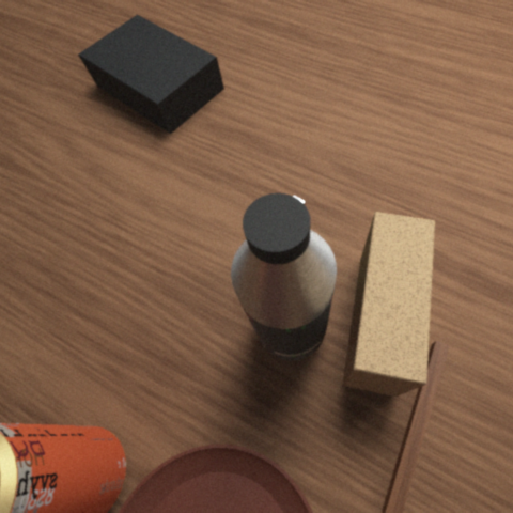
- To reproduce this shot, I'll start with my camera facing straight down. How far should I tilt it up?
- Approx. 27 degrees
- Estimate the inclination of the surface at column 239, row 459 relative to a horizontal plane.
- Approx. 32 degrees
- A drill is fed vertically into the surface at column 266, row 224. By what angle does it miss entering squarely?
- Approx. 0 degrees
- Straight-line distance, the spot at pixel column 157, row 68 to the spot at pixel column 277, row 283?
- Approx. 34.0cm
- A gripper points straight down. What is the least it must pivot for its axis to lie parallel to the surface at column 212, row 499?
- Approx. 90 degrees
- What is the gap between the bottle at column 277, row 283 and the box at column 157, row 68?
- Approx. 23.0cm
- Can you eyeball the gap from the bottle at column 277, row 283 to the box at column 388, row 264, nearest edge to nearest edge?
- Approx. 1.9cm
